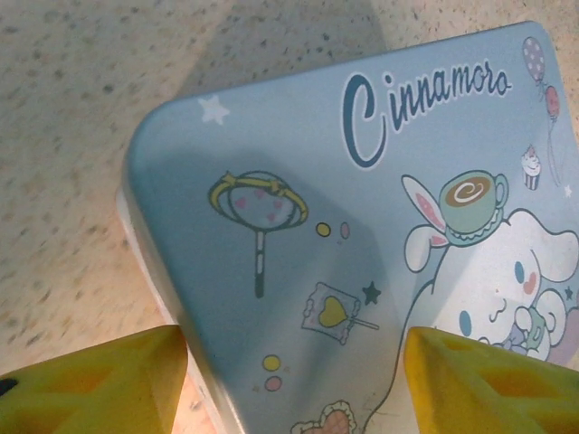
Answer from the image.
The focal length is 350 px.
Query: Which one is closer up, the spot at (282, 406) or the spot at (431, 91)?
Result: the spot at (282, 406)
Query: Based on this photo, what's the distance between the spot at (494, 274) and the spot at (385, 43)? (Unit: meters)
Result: 0.149 meters
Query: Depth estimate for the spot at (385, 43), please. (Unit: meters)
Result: 0.202 meters
